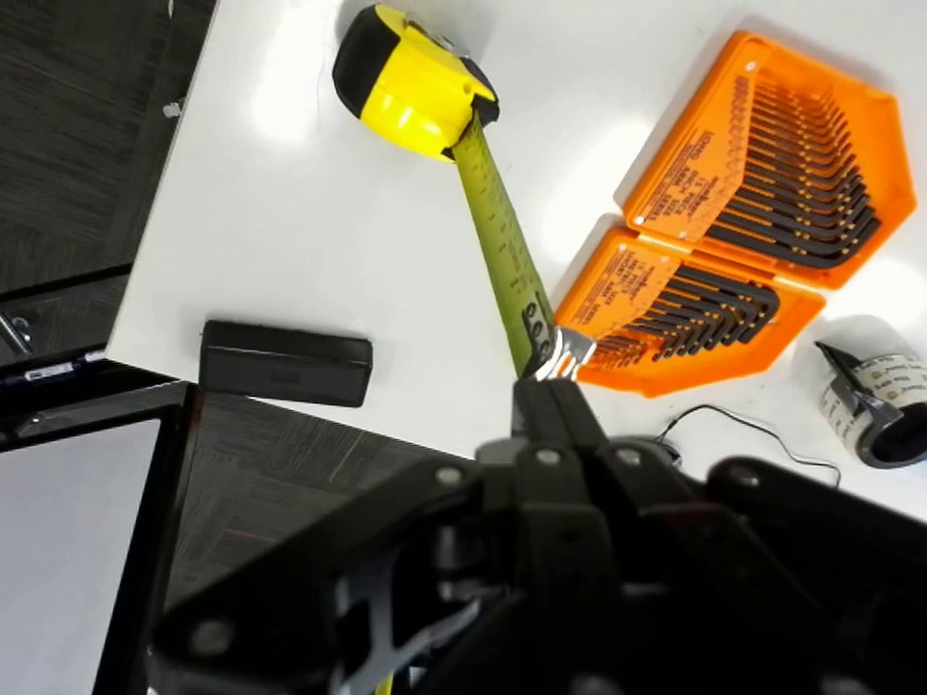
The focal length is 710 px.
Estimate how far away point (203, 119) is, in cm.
41.9
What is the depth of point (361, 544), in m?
0.102
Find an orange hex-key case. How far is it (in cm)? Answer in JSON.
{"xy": [883, 144], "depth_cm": 45.4}
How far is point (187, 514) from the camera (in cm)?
221.9
